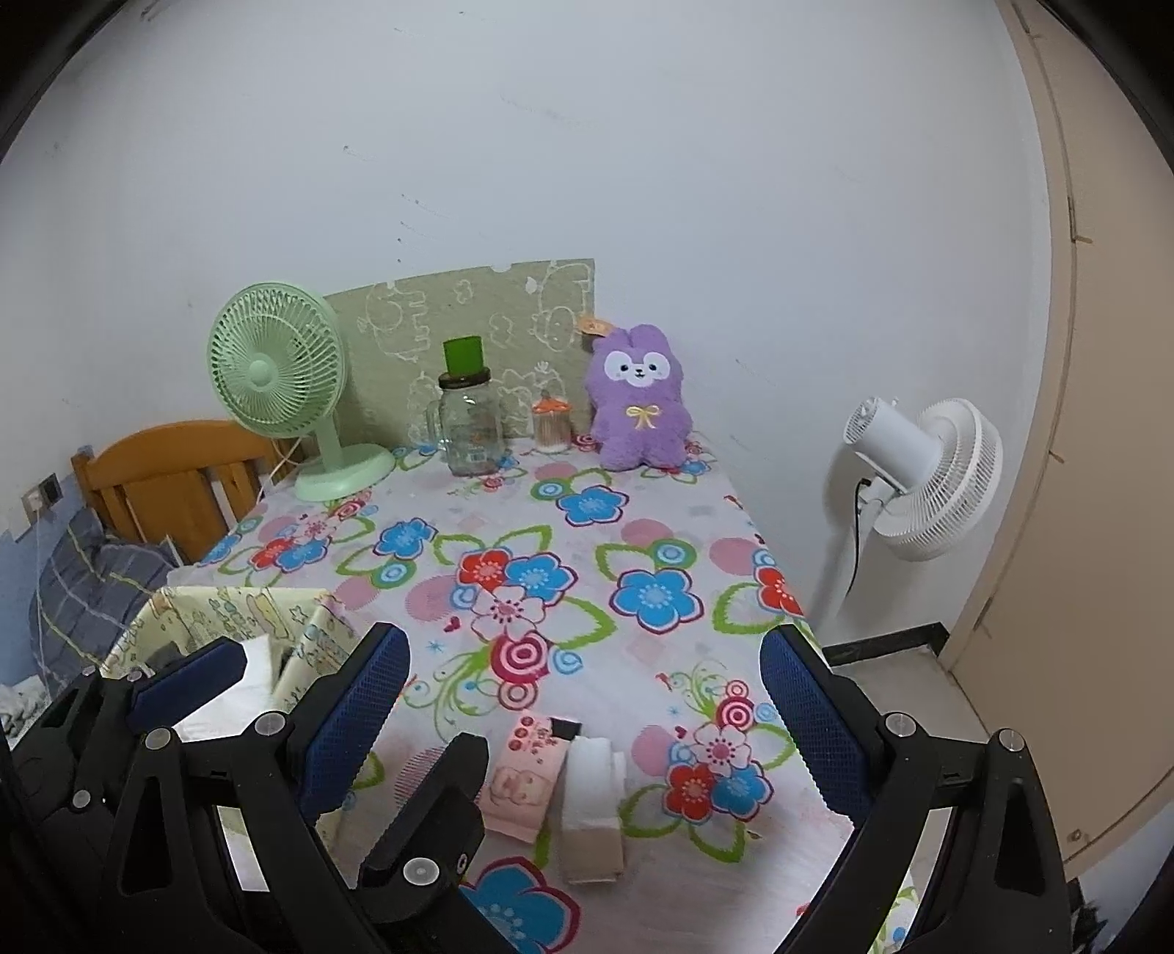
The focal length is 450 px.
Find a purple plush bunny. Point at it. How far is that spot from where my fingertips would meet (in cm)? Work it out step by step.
Where the fingertips would meet: pixel (587, 627), depth ≈ 12.9 cm
Purple plush bunny: pixel (633, 376), depth ≈ 59.9 cm
Ahead = object depth - fingertip depth = 59.9 - 12.9 = 47.0 cm
Right of the fingertips ≈ 6.7 cm
Down from the fingertips ≈ -21.0 cm
Straight-line distance = √(ahead² + right² + down²) = √(47.0² + 6.7² + (-21.0)²) = 51.9 cm
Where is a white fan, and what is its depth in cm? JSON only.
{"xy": [939, 465], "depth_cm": 53.9}
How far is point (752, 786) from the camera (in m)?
0.224
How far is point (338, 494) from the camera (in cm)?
59.2
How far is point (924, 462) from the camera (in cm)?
55.6
